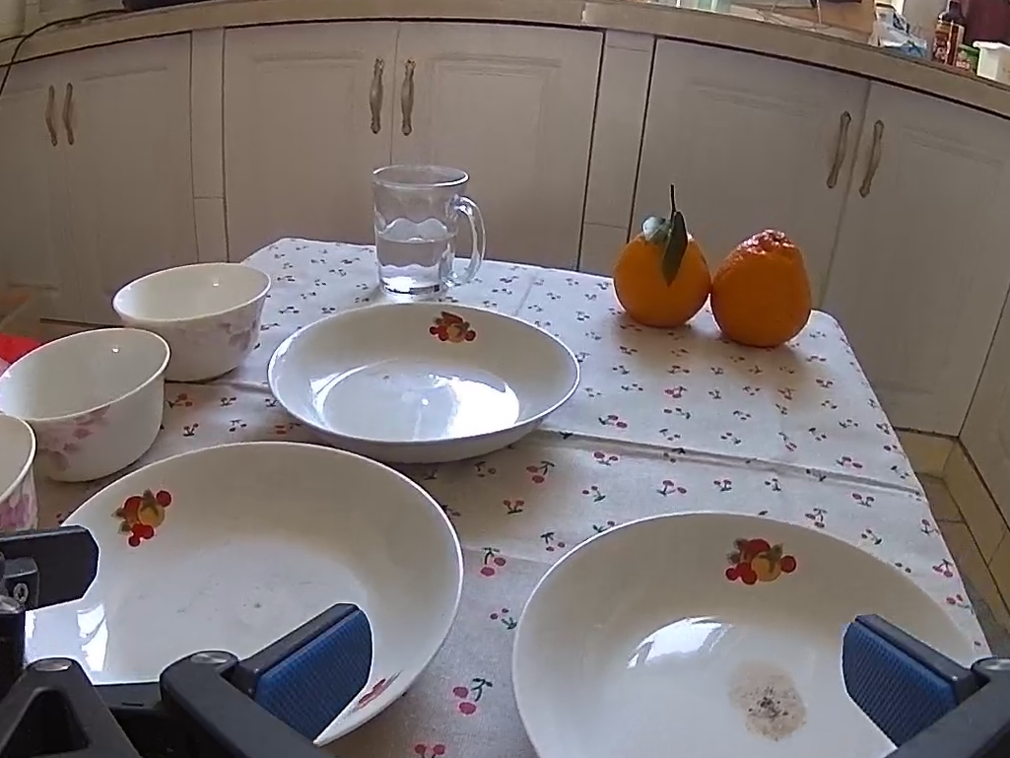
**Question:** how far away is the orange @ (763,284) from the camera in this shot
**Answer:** 21.6 inches

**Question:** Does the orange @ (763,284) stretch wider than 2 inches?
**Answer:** yes

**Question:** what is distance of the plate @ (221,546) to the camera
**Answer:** 11.6 inches

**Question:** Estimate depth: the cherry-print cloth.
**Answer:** 18.1 inches

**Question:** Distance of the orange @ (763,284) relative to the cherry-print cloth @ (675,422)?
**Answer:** 6.3 inches

